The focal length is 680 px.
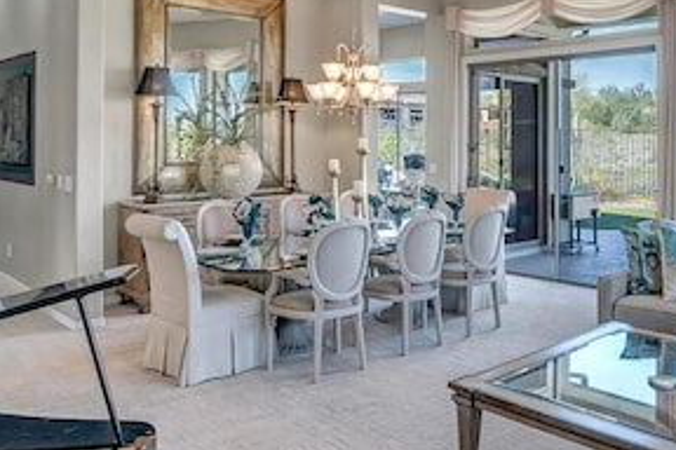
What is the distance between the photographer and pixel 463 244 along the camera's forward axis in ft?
16.8

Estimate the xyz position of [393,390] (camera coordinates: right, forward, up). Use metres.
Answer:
(0.35, 4.12, -0.94)

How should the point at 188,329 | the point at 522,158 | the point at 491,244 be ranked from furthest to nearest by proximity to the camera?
the point at 522,158 > the point at 491,244 > the point at 188,329

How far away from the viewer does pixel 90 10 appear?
5.43m

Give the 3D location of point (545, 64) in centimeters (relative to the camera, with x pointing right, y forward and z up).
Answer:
(231, 712, 178)

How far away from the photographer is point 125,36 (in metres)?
6.28

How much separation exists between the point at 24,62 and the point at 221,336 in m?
3.91

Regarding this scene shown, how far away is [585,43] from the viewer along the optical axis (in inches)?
249

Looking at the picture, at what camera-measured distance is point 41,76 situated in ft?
20.7

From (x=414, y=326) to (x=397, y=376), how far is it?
1.12 metres

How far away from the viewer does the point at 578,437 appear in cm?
238

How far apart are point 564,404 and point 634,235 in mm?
2090

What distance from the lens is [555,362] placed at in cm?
302

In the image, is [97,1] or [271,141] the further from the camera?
[271,141]

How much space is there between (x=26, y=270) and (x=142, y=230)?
307 centimetres

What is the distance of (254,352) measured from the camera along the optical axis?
4.58 m

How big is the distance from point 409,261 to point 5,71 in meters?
4.93

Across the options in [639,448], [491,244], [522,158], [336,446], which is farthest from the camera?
[522,158]

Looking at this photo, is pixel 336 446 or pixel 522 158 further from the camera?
pixel 522 158

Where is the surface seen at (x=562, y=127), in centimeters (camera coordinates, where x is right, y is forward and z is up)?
(246, 709, 106)

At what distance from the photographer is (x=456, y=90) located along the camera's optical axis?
7.44 m

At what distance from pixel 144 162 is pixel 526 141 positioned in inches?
159

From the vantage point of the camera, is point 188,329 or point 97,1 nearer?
point 188,329
